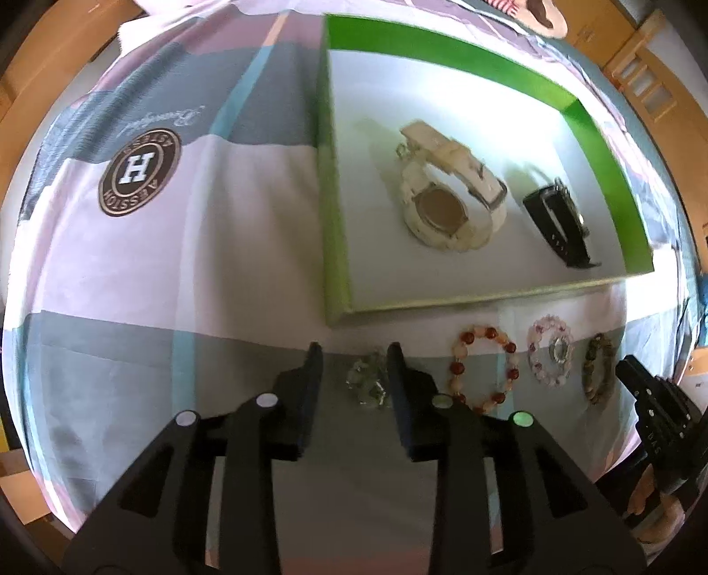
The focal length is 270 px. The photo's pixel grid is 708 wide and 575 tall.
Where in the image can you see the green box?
(336,220)

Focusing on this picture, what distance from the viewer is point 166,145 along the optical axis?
0.502 ft

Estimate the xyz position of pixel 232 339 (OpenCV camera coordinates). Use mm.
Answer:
(-64, 31, 133)

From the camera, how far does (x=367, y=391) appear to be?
0.452 feet

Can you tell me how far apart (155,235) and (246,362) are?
0.331 feet

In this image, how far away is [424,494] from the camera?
0.127m

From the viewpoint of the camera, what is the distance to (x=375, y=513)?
0.119 meters

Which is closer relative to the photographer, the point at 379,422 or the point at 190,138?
the point at 379,422

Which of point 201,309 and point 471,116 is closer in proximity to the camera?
point 201,309

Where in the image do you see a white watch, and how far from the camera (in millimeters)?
(442,207), 154 millimeters

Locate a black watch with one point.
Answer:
[557,225]

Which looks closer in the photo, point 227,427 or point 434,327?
point 227,427

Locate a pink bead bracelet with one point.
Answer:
(549, 319)

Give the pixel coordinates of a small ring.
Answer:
(559, 349)

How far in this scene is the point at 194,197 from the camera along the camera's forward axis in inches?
5.80

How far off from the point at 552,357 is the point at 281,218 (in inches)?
8.58

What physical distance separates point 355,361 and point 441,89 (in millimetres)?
237

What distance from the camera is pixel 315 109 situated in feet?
0.586

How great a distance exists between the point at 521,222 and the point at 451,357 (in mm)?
124

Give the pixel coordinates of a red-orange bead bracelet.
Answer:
(489,331)

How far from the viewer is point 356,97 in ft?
0.617

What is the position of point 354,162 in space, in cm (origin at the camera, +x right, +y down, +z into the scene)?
(0.1, -7.9, 17.1)

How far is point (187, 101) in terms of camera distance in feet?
0.541
